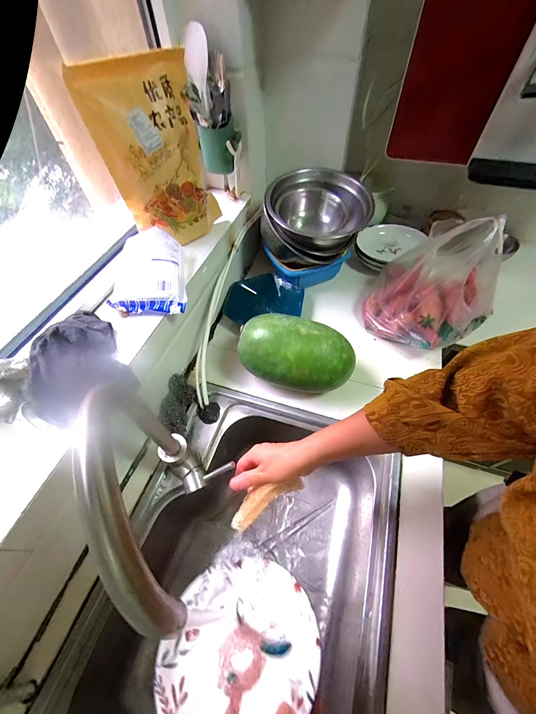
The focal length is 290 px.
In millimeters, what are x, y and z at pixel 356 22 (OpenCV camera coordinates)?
(146, -552, 475)

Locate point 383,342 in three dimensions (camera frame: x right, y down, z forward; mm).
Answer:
(284, -36, 705)

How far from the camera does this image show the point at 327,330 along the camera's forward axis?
565 millimetres

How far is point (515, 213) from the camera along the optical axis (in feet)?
3.093

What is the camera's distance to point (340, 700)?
0.466m

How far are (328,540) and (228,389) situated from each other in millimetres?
386

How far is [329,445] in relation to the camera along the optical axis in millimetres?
399

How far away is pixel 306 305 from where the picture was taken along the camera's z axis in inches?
31.48

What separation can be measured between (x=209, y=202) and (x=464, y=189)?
0.785 m

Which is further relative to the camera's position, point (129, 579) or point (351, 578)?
point (351, 578)

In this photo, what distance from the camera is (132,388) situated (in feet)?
1.529

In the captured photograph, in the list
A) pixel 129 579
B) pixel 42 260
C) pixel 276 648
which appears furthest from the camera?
pixel 42 260

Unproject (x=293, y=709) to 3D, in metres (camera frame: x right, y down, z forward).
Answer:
(0.028, 0.380, 0.310)

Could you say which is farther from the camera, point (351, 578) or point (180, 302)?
point (351, 578)

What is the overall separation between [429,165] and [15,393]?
1014mm

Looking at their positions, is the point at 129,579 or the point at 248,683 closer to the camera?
the point at 129,579

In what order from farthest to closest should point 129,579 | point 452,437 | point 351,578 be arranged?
point 351,578 → point 452,437 → point 129,579

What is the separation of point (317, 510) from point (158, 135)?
2.610ft

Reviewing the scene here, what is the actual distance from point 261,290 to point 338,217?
25.6cm

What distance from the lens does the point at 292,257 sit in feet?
2.319

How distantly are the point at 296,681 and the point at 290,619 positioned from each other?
0.186ft

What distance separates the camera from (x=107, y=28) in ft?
1.939

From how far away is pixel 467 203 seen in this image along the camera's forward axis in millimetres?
946
